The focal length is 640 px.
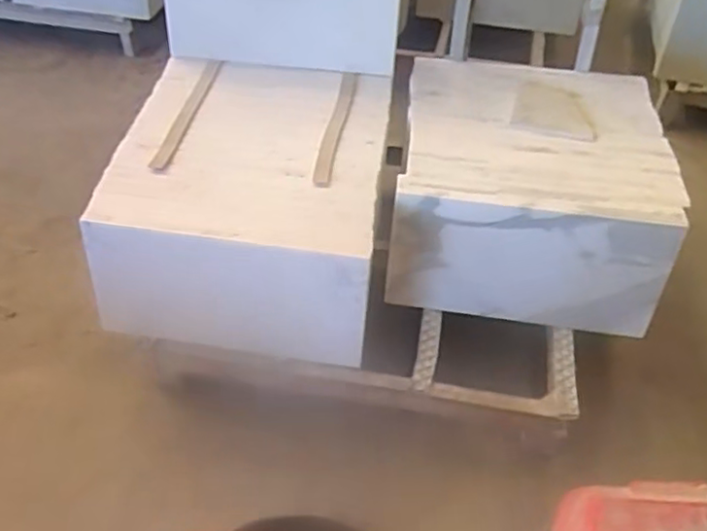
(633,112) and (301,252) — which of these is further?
(633,112)

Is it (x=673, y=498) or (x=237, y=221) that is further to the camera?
(x=237, y=221)

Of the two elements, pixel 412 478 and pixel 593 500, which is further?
pixel 412 478

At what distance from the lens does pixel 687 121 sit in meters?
2.356

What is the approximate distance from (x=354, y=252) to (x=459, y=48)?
87.3 centimetres

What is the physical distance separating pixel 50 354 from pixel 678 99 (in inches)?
88.15

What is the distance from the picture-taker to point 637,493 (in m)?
1.045

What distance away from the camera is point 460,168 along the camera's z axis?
1.490m

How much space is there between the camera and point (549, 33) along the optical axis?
98.09 inches

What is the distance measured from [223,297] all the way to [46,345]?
707 millimetres

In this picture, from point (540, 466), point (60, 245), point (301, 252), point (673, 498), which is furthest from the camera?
point (60, 245)

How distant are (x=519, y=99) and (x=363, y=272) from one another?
691 millimetres

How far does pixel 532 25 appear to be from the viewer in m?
2.493

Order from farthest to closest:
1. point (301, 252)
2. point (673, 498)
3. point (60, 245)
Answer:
1. point (60, 245)
2. point (301, 252)
3. point (673, 498)

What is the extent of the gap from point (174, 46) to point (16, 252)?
1055 mm

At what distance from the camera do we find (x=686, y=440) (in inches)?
62.47

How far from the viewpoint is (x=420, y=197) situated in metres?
1.420

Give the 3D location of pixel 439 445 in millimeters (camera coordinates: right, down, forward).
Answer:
(204, 429, 1536)

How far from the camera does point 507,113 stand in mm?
1608

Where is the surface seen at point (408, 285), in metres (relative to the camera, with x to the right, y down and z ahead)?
(0.130, 0.047, 1.527)

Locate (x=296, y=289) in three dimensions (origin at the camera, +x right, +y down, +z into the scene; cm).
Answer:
(-12.3, 5.1, 138.9)

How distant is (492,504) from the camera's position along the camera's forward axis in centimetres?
154.0

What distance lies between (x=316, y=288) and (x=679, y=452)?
962 mm
